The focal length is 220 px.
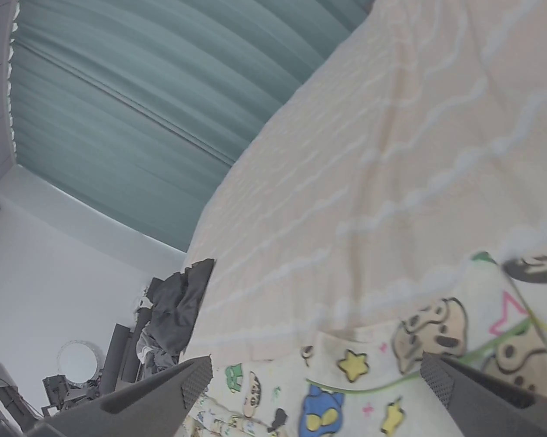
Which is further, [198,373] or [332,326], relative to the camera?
[332,326]

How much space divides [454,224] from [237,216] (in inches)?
23.81

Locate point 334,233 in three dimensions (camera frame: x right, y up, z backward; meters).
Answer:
(0.066, -0.015, -0.237)

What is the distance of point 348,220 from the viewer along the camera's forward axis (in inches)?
8.38

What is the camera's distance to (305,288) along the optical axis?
0.23 m

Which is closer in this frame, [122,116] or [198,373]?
[198,373]

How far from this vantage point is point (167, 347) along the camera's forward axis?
0.53 meters

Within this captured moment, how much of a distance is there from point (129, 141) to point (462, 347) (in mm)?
2200

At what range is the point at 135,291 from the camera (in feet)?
7.74

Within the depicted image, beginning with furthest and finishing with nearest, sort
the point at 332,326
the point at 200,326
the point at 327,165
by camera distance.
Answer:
the point at 200,326 → the point at 327,165 → the point at 332,326

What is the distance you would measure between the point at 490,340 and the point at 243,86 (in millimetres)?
1621

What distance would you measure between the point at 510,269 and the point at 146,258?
115.80 inches

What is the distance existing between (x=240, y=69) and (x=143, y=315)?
2.46 meters

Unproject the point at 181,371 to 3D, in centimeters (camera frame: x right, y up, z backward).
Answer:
(-3.8, -5.7, -7.3)

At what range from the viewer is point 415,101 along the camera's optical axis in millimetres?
222

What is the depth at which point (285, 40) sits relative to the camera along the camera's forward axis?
3.721 feet

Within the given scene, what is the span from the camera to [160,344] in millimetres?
563

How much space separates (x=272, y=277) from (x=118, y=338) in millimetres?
2642

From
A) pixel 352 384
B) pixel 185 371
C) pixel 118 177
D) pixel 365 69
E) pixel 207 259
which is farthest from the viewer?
pixel 118 177

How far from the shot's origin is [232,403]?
0.24 metres

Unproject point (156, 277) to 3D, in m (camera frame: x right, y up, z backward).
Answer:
(-1.392, -0.650, -2.483)

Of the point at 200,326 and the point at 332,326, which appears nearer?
the point at 332,326

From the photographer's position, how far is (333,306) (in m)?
0.17
